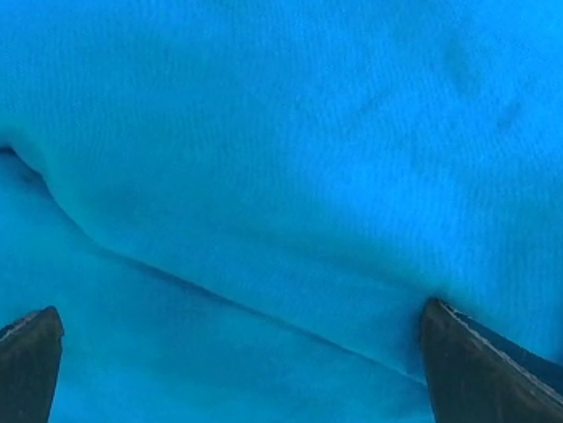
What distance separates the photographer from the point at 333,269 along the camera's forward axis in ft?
0.487

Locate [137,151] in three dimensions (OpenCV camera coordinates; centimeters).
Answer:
(-3.3, -1.4, 14.4)

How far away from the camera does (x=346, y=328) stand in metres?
0.152

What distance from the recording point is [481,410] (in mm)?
113

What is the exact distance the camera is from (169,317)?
0.518 ft

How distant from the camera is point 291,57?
140 millimetres

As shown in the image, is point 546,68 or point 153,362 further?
point 153,362

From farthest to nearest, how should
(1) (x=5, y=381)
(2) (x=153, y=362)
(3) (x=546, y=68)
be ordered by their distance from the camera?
1. (2) (x=153, y=362)
2. (3) (x=546, y=68)
3. (1) (x=5, y=381)

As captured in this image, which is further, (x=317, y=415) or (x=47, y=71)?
(x=317, y=415)

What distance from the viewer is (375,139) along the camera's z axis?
0.463ft

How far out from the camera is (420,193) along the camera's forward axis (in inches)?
5.63

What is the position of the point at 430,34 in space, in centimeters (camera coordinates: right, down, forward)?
(3.2, -3.8, 13.9)

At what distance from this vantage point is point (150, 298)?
0.158 m

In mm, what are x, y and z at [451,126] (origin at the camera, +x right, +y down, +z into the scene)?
(37, -18, 141)

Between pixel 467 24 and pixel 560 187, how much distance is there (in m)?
0.041

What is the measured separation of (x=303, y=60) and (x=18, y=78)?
65mm

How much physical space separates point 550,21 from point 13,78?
118 mm

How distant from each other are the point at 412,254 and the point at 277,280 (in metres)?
0.032

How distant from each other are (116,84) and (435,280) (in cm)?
8.5

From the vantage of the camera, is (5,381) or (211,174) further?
(211,174)

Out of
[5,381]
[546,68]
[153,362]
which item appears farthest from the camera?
[153,362]

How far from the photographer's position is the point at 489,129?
0.463 feet
